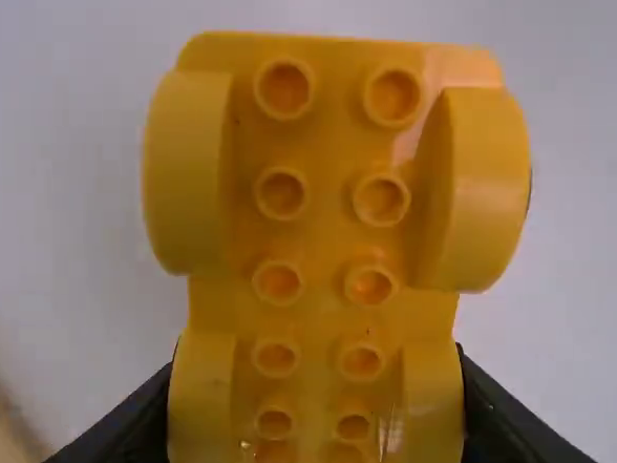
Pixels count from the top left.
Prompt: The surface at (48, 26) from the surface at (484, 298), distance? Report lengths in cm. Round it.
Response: Approx. 25 cm

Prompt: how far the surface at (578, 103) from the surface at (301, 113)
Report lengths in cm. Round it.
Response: Approx. 20 cm

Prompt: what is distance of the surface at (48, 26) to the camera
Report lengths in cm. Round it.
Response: Approx. 19 cm

